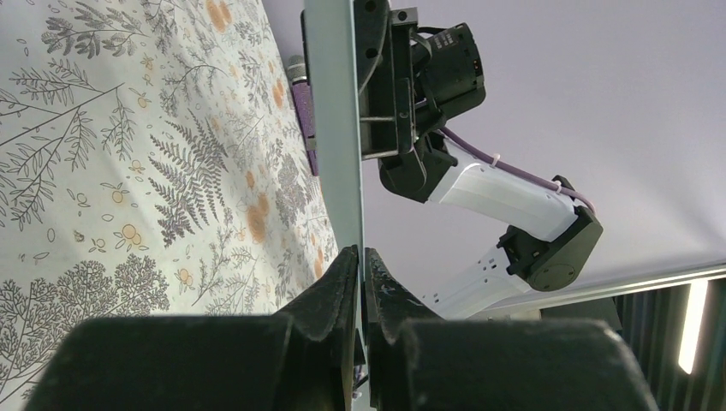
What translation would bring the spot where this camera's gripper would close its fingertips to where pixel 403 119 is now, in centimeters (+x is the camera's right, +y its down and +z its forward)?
(2.8, -8.0, 10.0)

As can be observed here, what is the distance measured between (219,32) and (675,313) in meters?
3.82

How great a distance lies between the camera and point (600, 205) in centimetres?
82.5

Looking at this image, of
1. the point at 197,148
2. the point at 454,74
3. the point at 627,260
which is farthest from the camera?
the point at 627,260

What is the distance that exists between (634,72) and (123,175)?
86.4cm

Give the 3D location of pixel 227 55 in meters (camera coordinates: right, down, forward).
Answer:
(-0.174, -0.195, 0.463)

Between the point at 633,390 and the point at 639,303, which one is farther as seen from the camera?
the point at 639,303

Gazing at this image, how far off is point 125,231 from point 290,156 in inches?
15.71

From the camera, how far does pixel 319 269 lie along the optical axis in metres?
0.64

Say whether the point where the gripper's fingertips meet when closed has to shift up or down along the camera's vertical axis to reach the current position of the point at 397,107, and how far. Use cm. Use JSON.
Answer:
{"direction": "up", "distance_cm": 8.7}

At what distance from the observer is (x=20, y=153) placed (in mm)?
187

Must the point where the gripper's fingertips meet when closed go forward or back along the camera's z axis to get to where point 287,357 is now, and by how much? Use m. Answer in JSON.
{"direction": "back", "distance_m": 0.110}

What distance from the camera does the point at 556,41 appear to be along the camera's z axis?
696mm

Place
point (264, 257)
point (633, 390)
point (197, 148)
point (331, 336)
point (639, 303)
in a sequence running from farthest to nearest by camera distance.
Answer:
point (639, 303) → point (264, 257) → point (197, 148) → point (331, 336) → point (633, 390)

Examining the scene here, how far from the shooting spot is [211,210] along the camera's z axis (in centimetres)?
35.0

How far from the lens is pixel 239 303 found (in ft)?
1.18

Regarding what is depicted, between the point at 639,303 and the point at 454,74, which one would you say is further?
the point at 639,303

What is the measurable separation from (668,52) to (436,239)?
23.15 inches

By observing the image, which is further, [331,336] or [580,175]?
[580,175]

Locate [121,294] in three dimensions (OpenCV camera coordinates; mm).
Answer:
(-152, 53, 228)

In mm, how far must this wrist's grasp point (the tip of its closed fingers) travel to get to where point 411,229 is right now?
762

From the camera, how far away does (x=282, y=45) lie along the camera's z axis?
0.71 m

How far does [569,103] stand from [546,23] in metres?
0.16

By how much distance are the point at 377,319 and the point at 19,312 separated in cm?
19.0

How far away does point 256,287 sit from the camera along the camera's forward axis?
40.2 cm

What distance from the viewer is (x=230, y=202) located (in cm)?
38.8

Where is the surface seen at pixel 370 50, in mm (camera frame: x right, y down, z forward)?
(3, -99, 228)
